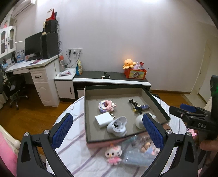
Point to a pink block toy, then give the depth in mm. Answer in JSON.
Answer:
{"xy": [106, 106], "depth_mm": 294}

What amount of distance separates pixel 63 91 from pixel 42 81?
0.379m

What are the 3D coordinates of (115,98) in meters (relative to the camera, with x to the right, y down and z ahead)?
(0.039, 0.039, 0.378)

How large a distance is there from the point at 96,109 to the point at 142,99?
0.756ft

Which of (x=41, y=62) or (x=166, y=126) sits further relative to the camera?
(x=41, y=62)

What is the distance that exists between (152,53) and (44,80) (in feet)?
5.758

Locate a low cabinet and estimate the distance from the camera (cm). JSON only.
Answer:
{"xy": [111, 80], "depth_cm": 116.5}

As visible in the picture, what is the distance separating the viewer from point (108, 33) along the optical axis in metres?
1.072

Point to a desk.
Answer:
[31, 65]

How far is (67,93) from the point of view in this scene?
1189 mm

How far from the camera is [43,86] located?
913 mm

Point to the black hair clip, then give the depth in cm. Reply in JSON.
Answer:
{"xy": [135, 104], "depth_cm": 32.0}

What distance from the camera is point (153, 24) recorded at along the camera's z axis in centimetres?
94.3

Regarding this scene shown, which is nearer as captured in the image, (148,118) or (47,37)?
(148,118)

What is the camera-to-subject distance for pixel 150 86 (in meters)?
1.199

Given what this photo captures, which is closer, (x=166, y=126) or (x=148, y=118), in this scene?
(x=148, y=118)

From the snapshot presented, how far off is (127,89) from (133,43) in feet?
3.708

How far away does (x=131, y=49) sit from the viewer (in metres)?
1.226

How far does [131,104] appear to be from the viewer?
35.3cm

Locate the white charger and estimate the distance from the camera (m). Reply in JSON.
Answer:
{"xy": [104, 119], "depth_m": 0.251}

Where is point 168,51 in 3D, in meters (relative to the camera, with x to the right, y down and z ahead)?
(1.224, -0.761, 1.210)

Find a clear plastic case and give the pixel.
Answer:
(139,152)

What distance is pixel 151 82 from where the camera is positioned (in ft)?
5.270
